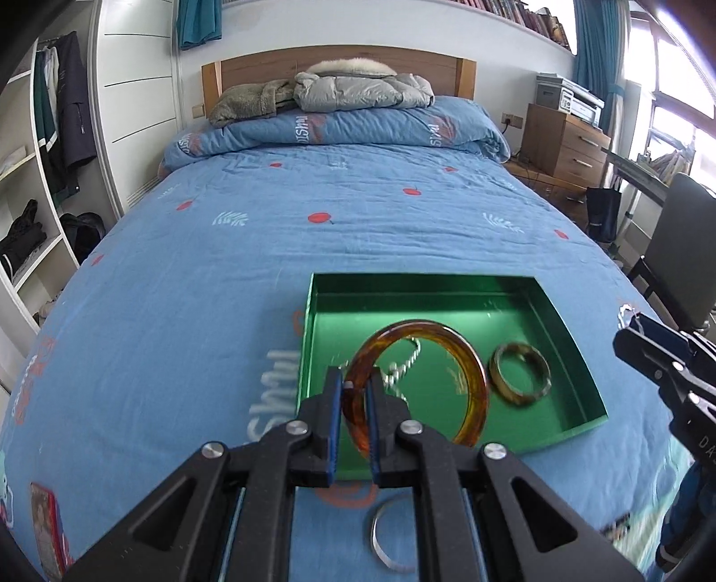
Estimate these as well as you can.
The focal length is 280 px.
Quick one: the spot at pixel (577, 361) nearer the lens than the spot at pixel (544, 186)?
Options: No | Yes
Yes
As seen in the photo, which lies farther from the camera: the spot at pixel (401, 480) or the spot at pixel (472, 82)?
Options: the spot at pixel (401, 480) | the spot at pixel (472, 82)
the spot at pixel (472, 82)
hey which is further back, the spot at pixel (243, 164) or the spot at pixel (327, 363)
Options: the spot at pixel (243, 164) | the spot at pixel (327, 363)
the spot at pixel (243, 164)
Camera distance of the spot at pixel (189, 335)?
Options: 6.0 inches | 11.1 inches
11.1 inches
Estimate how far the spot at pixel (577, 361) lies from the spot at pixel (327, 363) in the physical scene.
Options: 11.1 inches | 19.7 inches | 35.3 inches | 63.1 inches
11.1 inches
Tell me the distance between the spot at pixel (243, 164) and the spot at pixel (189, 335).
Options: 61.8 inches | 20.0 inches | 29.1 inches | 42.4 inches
29.1 inches
